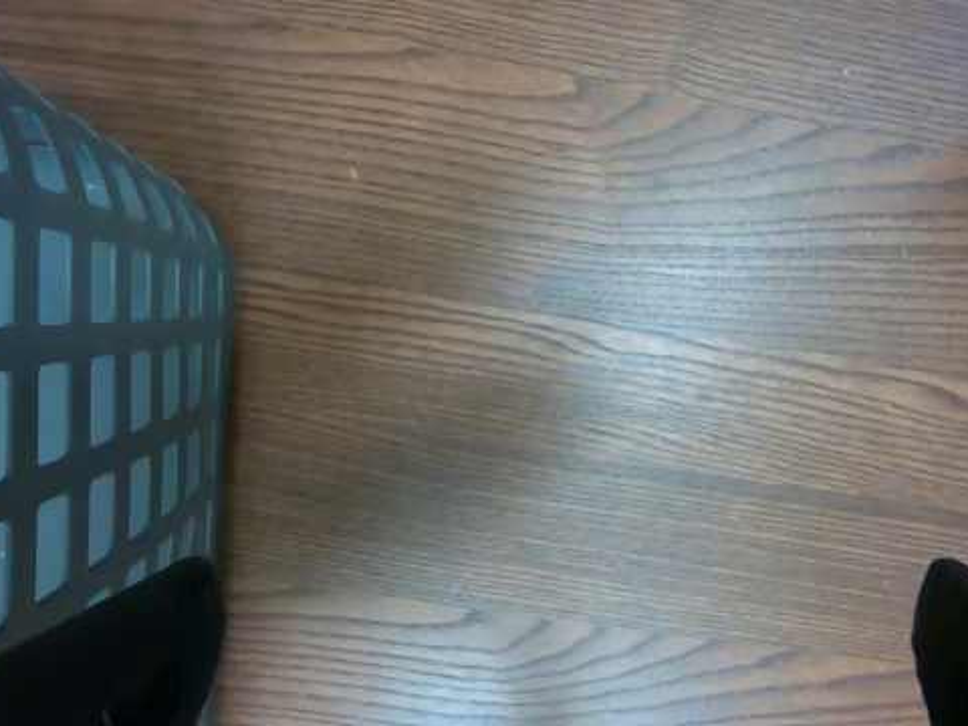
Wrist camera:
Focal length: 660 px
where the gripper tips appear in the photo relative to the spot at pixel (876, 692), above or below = above
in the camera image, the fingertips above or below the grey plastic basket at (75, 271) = below
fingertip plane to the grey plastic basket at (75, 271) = 100 mm
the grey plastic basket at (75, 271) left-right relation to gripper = left
